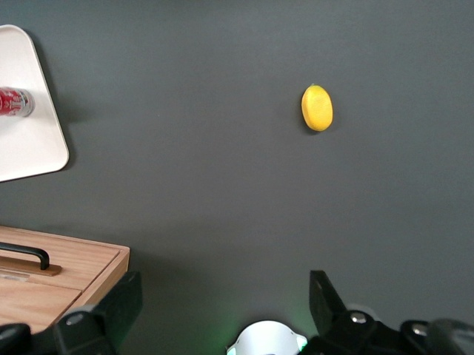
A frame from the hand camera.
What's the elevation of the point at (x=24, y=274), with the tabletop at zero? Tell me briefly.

It's 5.5 inches up.

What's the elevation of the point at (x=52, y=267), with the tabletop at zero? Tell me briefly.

Its height is 4.4 inches.

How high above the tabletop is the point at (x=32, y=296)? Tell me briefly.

Its height is 7.1 inches.

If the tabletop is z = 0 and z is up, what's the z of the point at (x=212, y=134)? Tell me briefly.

Its height is 0.0 inches.

